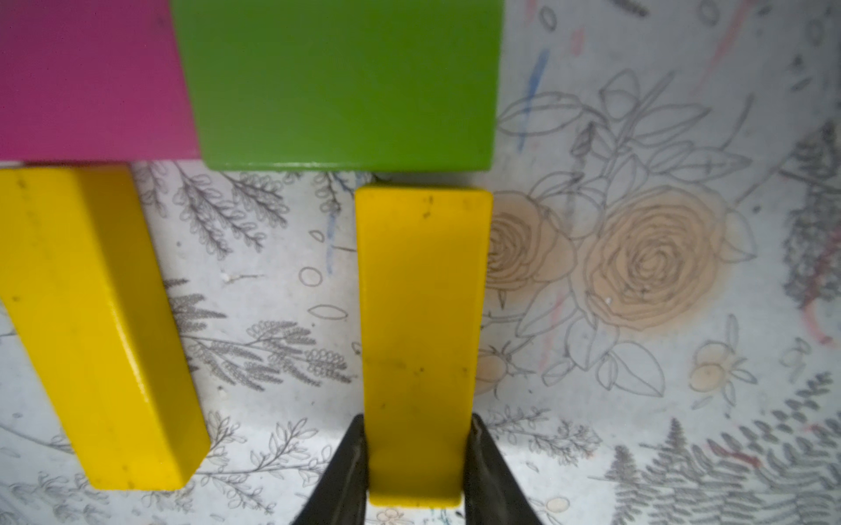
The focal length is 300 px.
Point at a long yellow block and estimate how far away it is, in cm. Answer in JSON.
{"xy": [83, 296], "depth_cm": 7.3}
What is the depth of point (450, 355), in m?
0.075
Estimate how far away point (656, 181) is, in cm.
7.5
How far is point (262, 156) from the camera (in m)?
0.062
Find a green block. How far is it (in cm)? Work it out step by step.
Position in the image: (325, 84)
Edge pixels: (187, 85), (496, 85)
Span in the image = 496 - 187 = 309 px
Real span ~ 6.0 cm
Distance from the camera = focal length * real span / span in the image = 300 * 6.0 / 309 = 5.8 cm
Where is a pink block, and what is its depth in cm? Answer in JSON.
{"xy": [94, 101], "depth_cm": 5.8}
